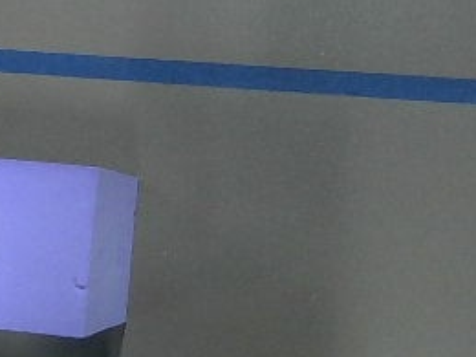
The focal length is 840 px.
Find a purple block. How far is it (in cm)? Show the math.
Pixel: (28, 251)
Endpoints: (20, 329), (37, 162)
Apparent size = sqrt((37 - 20)^2 + (329 - 162)^2) = 168 px
Real size: about 6.0 cm
Depth = focal length * real size / apparent size = 840 * 6.0 / 168 = 30.0 cm
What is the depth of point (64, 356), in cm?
35.6
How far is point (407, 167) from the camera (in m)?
0.34
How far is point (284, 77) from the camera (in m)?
0.35
